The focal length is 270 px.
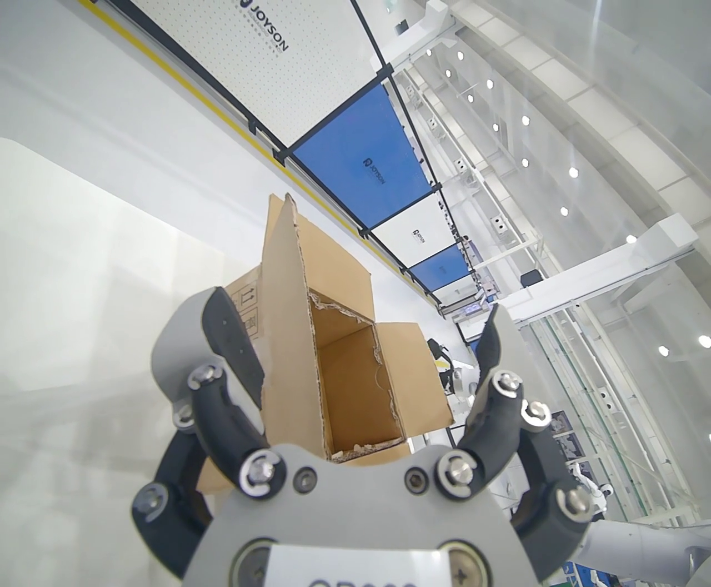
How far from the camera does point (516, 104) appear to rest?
5.409m

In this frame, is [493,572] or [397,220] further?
[397,220]

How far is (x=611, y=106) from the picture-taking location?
4.082 metres

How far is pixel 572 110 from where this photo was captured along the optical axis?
14.345 feet

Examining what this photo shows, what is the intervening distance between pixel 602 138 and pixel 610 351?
417.9 centimetres

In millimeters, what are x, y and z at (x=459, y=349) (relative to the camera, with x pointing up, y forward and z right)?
(-1089, 5190, 1926)

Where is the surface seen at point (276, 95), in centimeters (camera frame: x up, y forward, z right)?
(147.0, 190.8, -63.1)

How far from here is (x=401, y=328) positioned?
60.9 centimetres

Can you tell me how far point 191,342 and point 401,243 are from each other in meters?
3.779

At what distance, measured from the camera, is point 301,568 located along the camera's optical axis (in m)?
0.047

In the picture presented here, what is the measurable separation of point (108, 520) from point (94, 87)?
169.7 centimetres

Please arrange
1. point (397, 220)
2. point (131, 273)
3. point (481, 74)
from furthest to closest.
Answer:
point (481, 74)
point (397, 220)
point (131, 273)

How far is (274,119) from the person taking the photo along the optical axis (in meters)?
2.045

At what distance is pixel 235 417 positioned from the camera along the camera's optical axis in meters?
0.074

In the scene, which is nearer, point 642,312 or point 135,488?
point 135,488

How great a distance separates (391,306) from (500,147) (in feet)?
18.781

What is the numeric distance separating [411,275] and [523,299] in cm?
225.7

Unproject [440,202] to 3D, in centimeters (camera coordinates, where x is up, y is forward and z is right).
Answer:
(110.8, 319.0, 95.1)

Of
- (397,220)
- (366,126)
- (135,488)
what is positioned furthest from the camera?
(397,220)

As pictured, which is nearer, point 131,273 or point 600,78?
point 131,273

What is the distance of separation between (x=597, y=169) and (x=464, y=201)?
8.524 feet

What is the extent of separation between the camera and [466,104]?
6.406 m

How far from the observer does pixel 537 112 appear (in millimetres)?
5066
